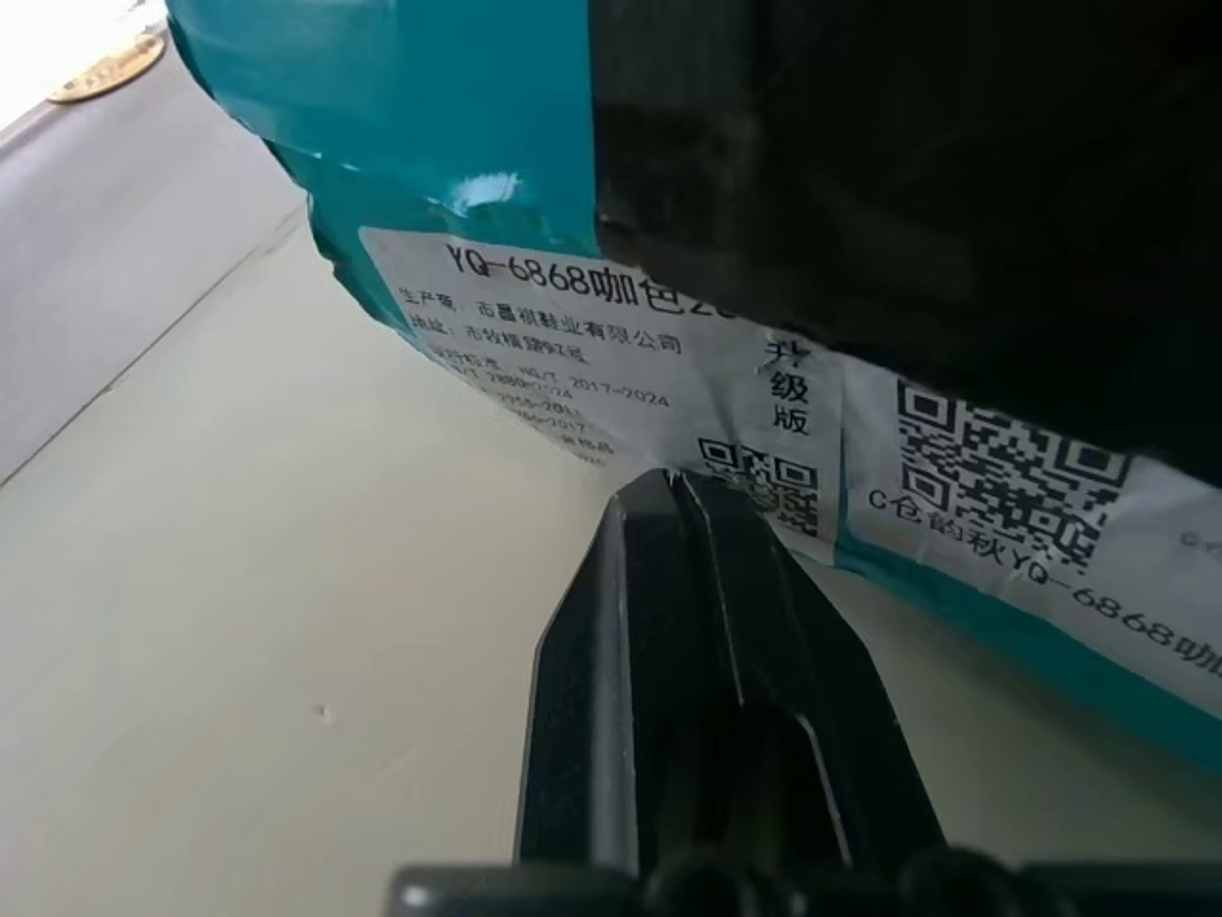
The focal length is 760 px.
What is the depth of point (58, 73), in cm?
26.5
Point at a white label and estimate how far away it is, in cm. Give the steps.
Position in the image: (621, 367)
Edge pixels: (374, 262), (839, 462)
Apparent span = sqrt((839 - 374)^2 + (462 - 262)^2) = 506 px
Real span ≈ 5.9 cm
Distance = focal length * real span / apparent span = 760 * 5.9 / 506 = 8.9 cm
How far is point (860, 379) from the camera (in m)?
0.066
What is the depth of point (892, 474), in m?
0.074
